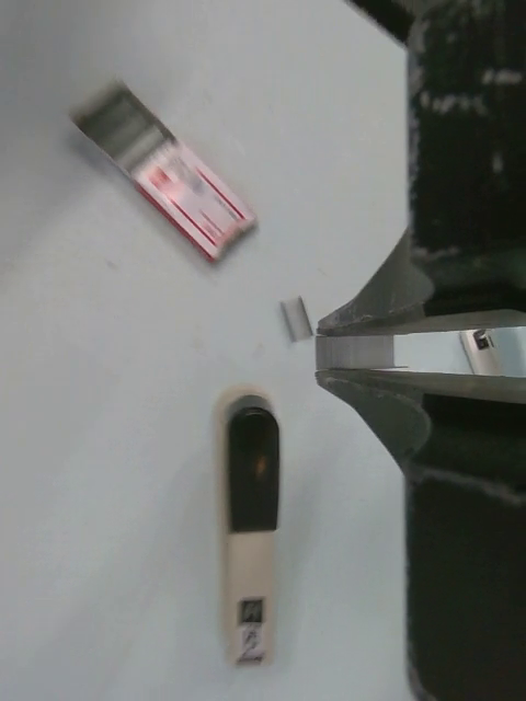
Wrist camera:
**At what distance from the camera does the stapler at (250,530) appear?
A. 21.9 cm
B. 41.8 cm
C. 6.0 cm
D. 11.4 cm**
A. 21.9 cm

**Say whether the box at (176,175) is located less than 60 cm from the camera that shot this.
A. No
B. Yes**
B. Yes

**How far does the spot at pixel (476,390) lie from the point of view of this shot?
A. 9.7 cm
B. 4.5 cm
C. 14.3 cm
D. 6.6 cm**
D. 6.6 cm

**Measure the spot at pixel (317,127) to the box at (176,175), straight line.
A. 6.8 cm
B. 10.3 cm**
B. 10.3 cm

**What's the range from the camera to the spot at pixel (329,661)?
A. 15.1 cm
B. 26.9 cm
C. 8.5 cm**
B. 26.9 cm

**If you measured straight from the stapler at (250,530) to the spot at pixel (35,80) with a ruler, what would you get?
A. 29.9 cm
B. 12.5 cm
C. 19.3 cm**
A. 29.9 cm

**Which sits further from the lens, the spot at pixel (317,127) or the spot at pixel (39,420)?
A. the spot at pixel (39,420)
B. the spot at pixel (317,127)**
B. the spot at pixel (317,127)

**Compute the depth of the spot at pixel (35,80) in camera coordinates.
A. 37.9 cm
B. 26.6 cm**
B. 26.6 cm

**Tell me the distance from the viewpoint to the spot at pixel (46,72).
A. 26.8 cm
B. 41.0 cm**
A. 26.8 cm

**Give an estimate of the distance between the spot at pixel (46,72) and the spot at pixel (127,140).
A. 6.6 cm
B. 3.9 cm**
A. 6.6 cm

